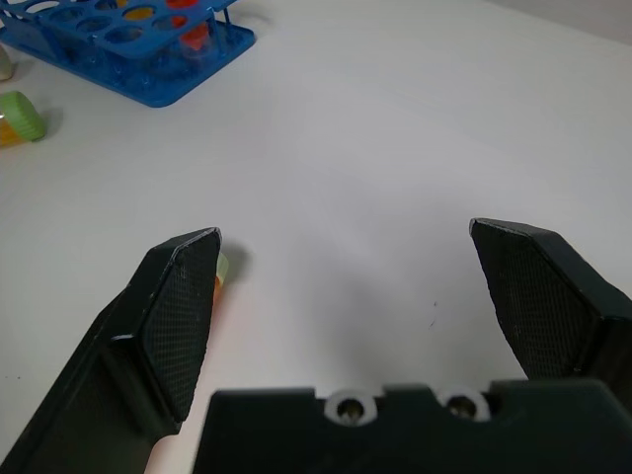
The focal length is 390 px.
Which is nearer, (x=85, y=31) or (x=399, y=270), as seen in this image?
(x=399, y=270)

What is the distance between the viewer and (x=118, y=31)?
0.304 m

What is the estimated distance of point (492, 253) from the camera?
0.093 meters

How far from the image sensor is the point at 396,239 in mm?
213

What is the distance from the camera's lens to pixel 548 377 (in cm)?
7.1

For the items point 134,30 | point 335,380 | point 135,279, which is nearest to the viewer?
point 135,279

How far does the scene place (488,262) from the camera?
0.095m

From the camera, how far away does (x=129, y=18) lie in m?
0.313

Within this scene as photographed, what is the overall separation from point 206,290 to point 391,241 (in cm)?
14.0

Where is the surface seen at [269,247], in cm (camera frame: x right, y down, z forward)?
(-2.3, 0.6, 21.6)

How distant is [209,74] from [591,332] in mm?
336

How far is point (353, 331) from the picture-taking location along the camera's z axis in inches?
7.23

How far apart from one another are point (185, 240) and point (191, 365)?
2.6cm

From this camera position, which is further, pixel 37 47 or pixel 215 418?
pixel 37 47

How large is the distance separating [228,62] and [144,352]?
336mm

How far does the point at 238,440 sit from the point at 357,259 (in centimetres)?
16.6

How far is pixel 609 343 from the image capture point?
60mm

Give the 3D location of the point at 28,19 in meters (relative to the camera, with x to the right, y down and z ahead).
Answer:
(-0.236, -0.181, 0.322)

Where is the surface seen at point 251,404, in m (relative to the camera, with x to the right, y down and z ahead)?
(-0.008, 0.022, 0.051)

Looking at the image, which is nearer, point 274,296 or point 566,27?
point 274,296

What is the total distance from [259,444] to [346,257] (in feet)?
0.546

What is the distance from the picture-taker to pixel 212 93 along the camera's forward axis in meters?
0.317

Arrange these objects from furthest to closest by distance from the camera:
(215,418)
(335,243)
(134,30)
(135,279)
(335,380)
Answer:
(134,30) > (335,243) > (335,380) > (135,279) > (215,418)
